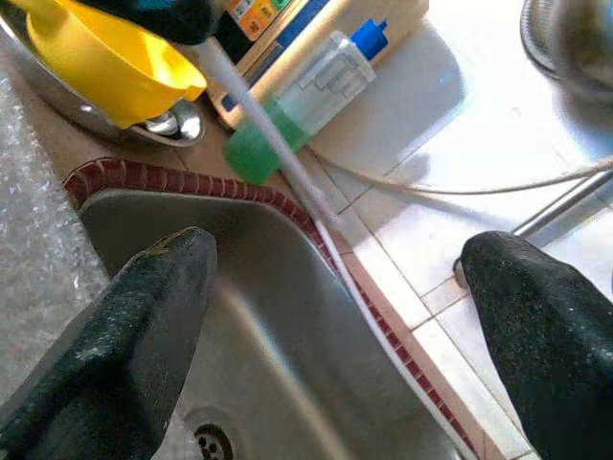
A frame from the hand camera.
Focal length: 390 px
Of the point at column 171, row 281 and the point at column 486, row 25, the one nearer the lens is the point at column 171, row 281.
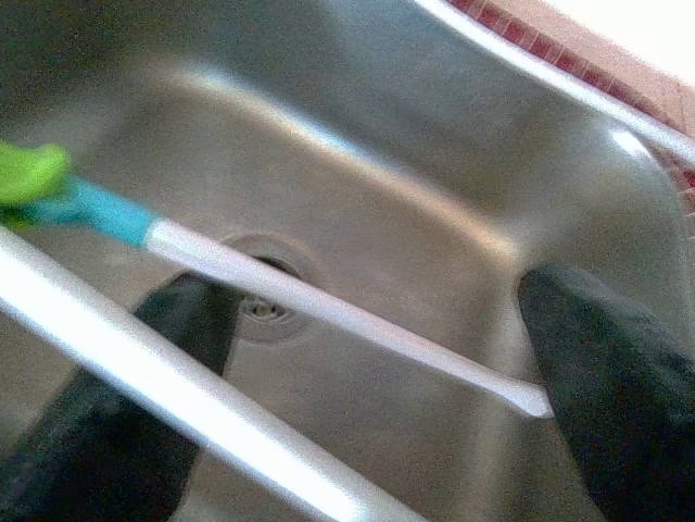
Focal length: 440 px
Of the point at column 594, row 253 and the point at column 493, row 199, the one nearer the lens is the point at column 594, row 253.
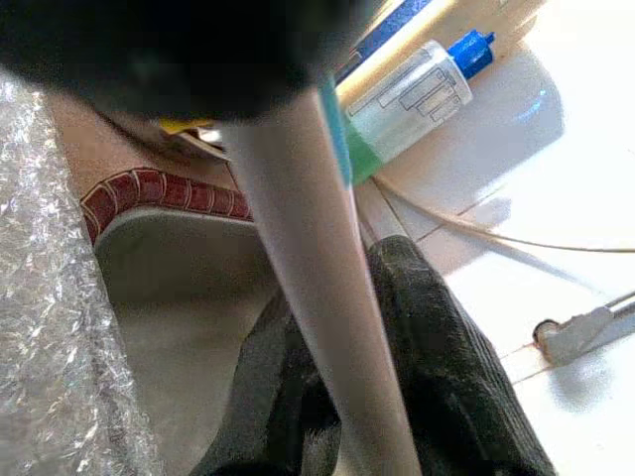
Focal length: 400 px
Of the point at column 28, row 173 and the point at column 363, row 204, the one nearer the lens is the point at column 28, row 173.
